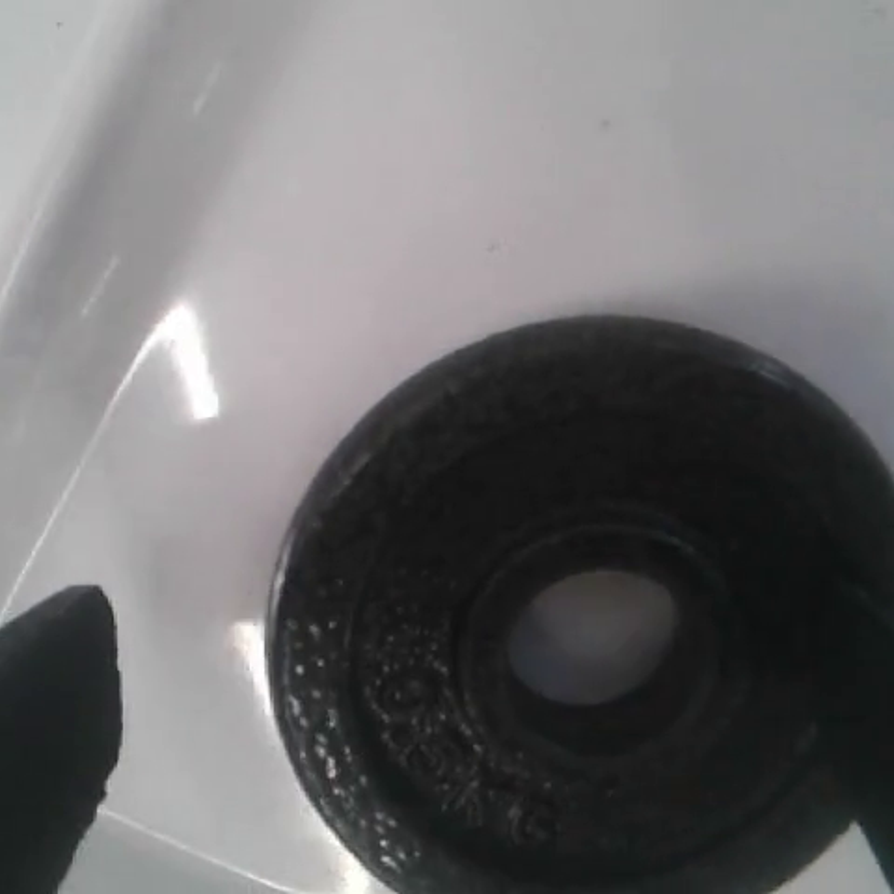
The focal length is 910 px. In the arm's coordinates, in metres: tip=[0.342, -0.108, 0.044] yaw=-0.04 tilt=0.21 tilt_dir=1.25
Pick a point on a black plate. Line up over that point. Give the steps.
Black plate: pixel (427, 617)
Spot straight below the gripper: (467, 627)
Offset right in the picture: about -0.005 m
Offset up in the picture: about 0.002 m
Picture right, in the arm's axes = (cos(yaw), sin(yaw)) = (cos(-0.04), sin(-0.04)) = (0.999, -0.040)
Picture up, in the arm's axes = (-sin(yaw), cos(yaw)) = (0.040, 0.999)
Move = offset right * picture right + offset up * picture up = -0.005 * (0.999, -0.040) + 0.002 * (0.040, 0.999) = (-0.005, 0.002) m
New position = tip + move = (0.342, -0.108) + (-0.005, 0.002) = (0.337, -0.106) m
Length of the move = sqrt((-0.005)^2 + 0.002^2) = 0.005 m
Lined up already (within 0.02 m)? 0.005 < 0.02, so yes
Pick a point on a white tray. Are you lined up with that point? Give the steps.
White tray: pixel (427, 187)
Spot straight below the gripper: (467, 627)
Offset right in the picture: about -0.004 m
Offset up in the picture: about 0.061 m
Picture right, in the arm's axes = (cos(yaw), sin(yaw)) = (cos(-0.04), sin(-0.04)) = (0.999, -0.040)
Picture up, in the arm's axes = (-sin(yaw), cos(yaw)) = (0.040, 0.999)
Move = offset right * picture right + offset up * picture up = -0.004 * (0.999, -0.040) + 0.061 * (0.040, 0.999) = (-0.002, 0.061) m
New position = tip + move = (0.342, -0.108) + (-0.002, 0.061) = (0.340, -0.047) m
Length of the move = sqrt((-0.002)^2 + 0.061^2) = 0.061 m
Lined up (within 0.02 m)? 0.061 >= 0.02, so no
